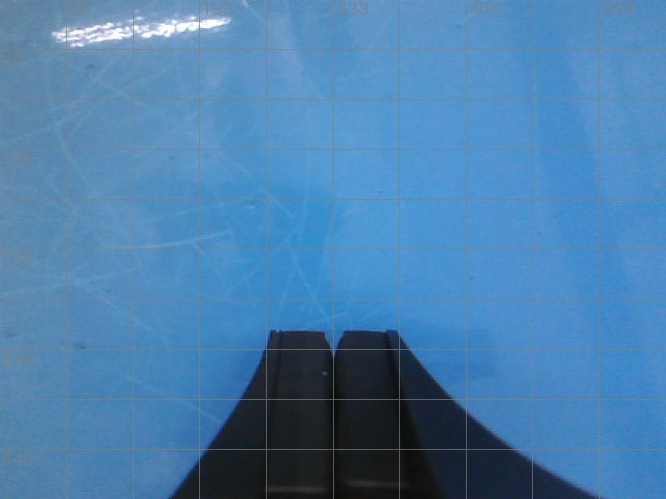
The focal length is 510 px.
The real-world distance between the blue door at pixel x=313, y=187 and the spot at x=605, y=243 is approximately 3.3 inches.
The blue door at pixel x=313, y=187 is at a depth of 5.6 inches.
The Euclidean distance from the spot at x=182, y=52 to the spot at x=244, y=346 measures 3.3 inches.
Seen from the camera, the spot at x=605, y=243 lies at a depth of 5.8 inches.
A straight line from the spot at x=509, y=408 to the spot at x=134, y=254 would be 4.4 inches long.
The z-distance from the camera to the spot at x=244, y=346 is 5.5 inches.
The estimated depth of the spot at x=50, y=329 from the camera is 5.4 inches.
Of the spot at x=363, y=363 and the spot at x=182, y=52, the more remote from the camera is the spot at x=182, y=52.
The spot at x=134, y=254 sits 5.5 inches from the camera.
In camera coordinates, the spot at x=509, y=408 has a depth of 5.7 inches.
